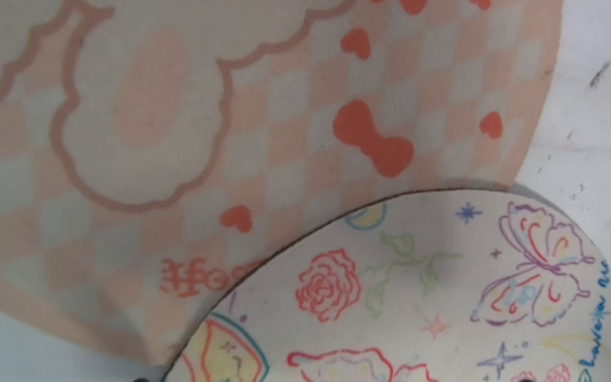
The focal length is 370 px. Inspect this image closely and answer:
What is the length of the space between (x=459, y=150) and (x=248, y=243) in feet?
0.215

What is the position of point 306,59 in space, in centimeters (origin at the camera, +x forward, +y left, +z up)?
(9.3, -0.1, 3.1)

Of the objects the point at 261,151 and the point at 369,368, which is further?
the point at 369,368

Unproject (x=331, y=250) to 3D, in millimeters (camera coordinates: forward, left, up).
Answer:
(105, -8, -16)

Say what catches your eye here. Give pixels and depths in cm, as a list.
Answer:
- butterfly coaster (363,323): 11.3 cm

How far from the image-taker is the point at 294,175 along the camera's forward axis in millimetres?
99

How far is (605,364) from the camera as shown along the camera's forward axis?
14.2 cm

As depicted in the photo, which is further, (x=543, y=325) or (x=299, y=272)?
(x=543, y=325)

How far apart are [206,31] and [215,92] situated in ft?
0.041

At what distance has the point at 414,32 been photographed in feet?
0.318

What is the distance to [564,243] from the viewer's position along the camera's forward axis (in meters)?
0.125

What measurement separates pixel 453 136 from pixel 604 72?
2.31 inches

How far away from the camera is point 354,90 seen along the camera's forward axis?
0.318 ft

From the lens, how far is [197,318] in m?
0.103

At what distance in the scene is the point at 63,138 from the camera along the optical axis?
0.086m

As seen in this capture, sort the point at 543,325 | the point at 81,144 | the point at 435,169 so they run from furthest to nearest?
1. the point at 543,325
2. the point at 435,169
3. the point at 81,144

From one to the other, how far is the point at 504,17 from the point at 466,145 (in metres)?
0.035

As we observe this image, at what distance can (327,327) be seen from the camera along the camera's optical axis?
0.110m
